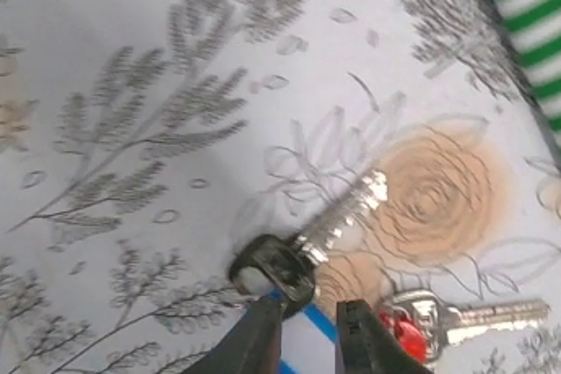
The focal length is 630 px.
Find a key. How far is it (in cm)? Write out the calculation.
Pixel: (270, 264)
Opposite edges: (259, 293), (381, 171)
Span in pixels = √((381 - 259)² + (293 - 171)²) = 173 px
Physical span ≈ 4.9 cm
Depth = focal length × physical span / span in pixels = 630 × 4.9 / 173 = 17.8 cm
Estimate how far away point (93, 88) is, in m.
0.166
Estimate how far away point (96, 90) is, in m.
0.166
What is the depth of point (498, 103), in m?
0.175
